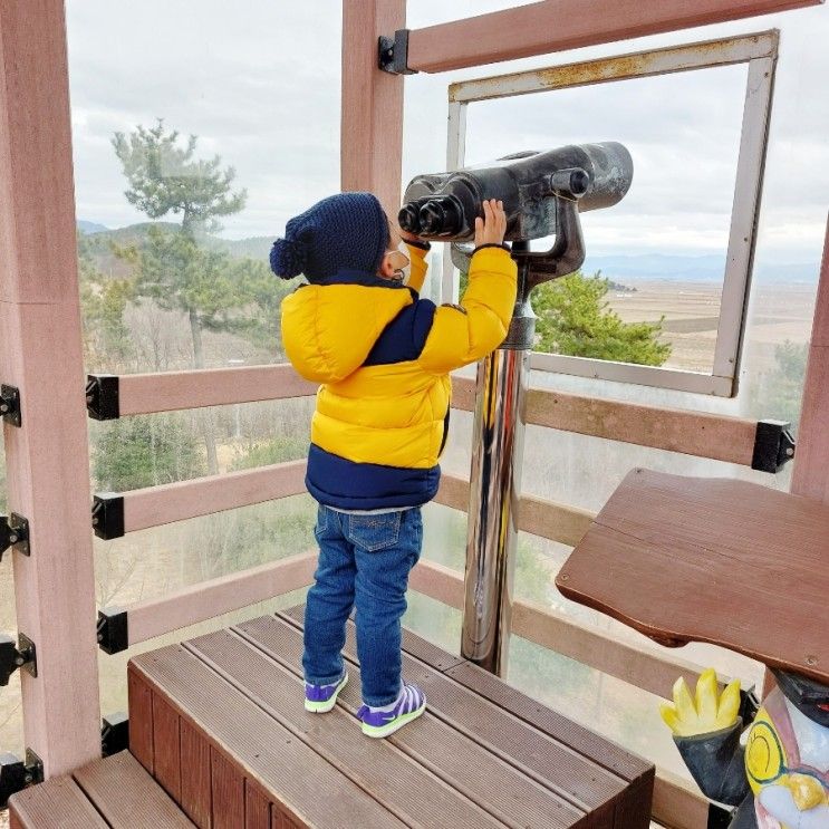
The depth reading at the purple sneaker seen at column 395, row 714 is 2.37m.
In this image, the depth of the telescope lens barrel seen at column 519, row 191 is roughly 2.23m.
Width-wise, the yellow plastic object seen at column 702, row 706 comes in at 0.13m.
